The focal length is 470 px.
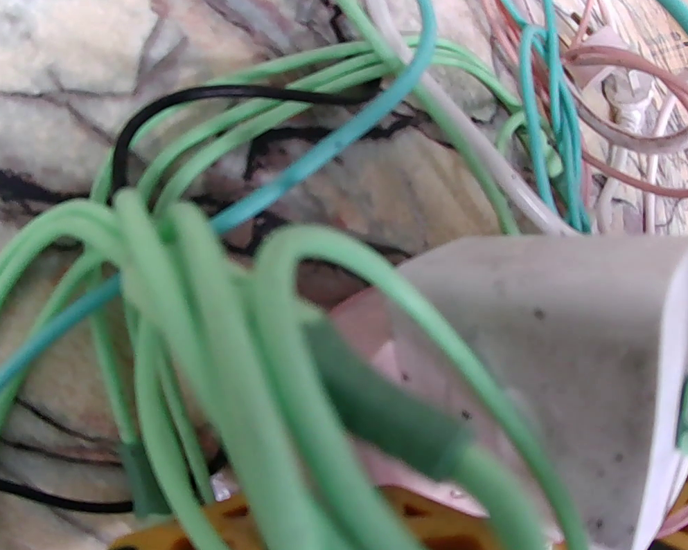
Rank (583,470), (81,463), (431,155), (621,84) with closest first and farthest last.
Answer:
(583,470)
(81,463)
(431,155)
(621,84)

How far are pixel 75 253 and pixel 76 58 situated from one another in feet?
0.141

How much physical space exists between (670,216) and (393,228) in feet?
0.983

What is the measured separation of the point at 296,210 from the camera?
111 millimetres

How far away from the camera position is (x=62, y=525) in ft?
0.259

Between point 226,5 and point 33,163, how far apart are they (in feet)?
0.197

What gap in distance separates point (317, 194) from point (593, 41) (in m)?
0.149

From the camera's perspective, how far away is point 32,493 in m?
0.072

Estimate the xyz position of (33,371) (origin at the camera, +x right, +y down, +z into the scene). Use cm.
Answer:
(-6.4, 2.0, 7.8)

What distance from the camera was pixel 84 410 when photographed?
8.4 cm

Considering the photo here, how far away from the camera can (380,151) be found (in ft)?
0.411

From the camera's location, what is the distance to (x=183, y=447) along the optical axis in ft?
0.302

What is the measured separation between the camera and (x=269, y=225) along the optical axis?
0.108 meters

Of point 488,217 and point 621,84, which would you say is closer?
point 488,217

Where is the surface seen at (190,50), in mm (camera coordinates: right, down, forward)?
(-35, -52, 94)

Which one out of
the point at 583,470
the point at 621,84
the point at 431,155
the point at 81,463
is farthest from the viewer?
the point at 621,84

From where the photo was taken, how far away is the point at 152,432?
8.2 centimetres

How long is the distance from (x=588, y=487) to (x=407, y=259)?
0.084m

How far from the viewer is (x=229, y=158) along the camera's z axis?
10.1 centimetres

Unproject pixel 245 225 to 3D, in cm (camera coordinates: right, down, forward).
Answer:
(-2.3, -1.1, 10.4)

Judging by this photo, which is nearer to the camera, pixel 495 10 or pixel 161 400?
pixel 161 400

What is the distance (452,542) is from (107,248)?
0.076 meters
